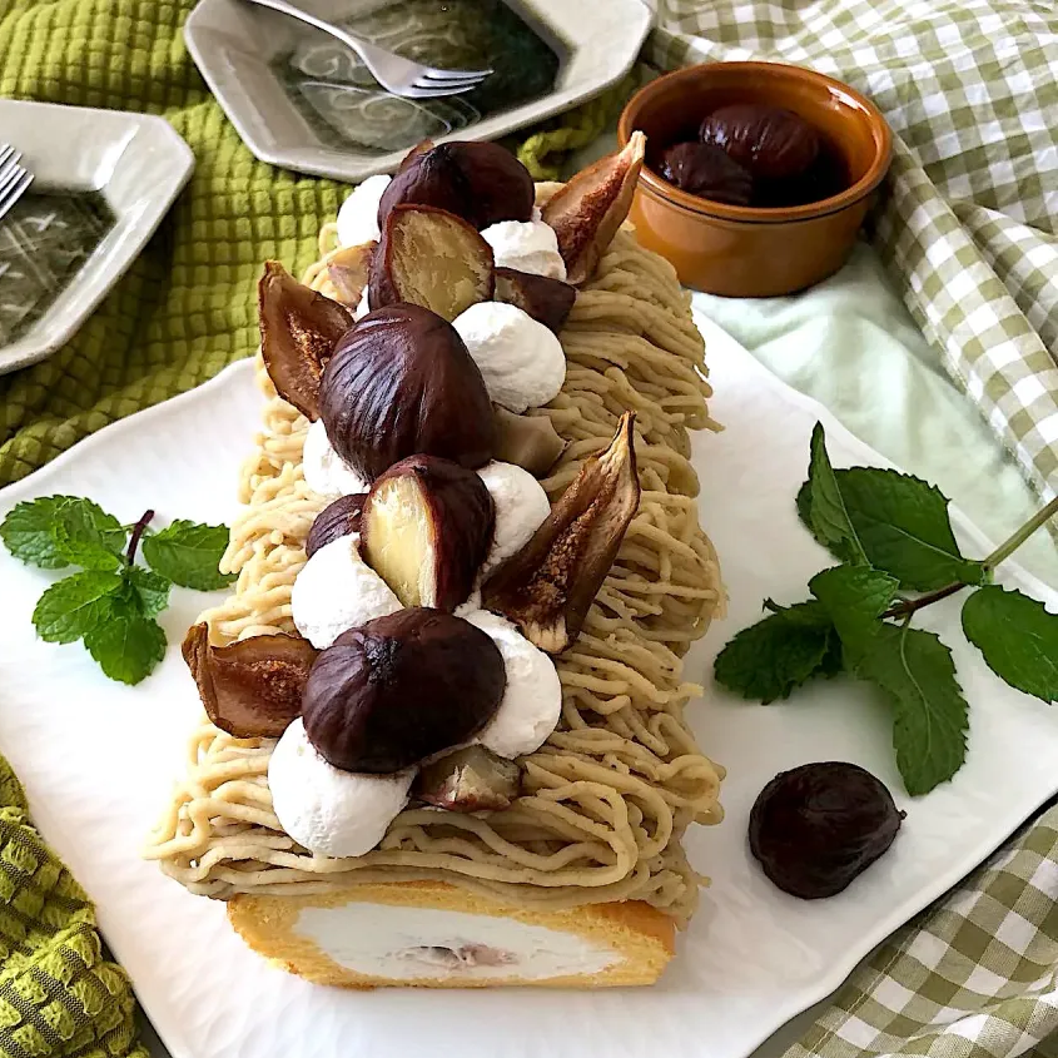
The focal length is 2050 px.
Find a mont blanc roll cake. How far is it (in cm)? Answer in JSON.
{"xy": [460, 597], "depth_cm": 42.0}
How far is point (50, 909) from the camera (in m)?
0.465
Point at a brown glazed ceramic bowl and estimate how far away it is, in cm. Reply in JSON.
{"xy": [756, 231], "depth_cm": 57.5}
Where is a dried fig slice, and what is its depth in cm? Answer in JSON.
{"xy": [570, 550], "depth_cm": 43.0}
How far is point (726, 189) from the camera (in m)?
0.580
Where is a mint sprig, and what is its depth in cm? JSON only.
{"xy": [110, 576], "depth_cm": 52.3}
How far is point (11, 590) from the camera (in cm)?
53.6
